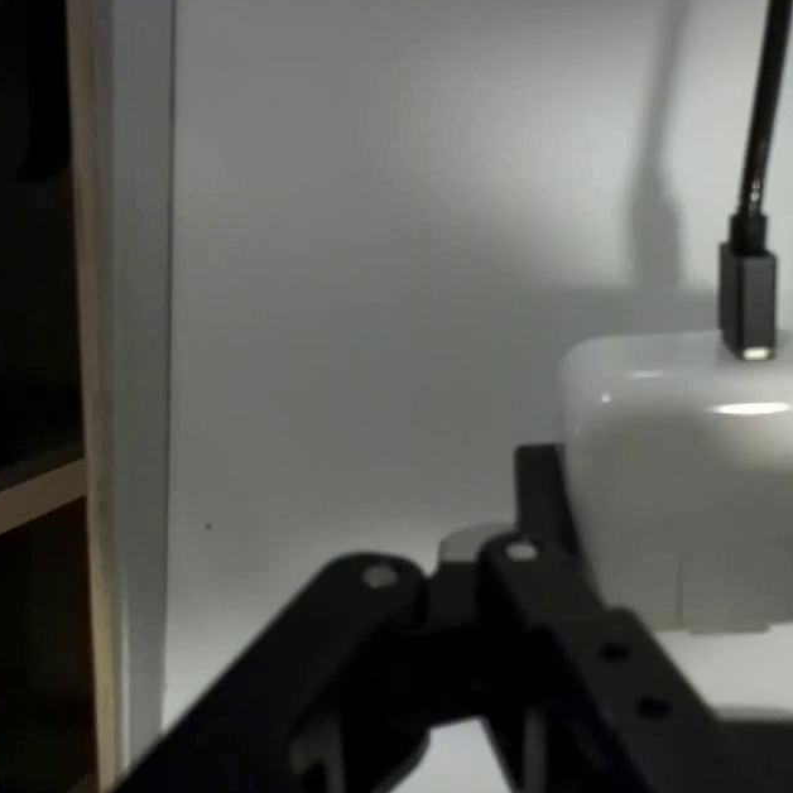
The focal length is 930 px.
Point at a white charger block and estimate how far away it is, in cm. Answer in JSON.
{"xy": [715, 451], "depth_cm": 14.5}
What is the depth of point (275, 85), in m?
0.199
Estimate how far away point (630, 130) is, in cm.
17.7
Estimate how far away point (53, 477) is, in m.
0.992
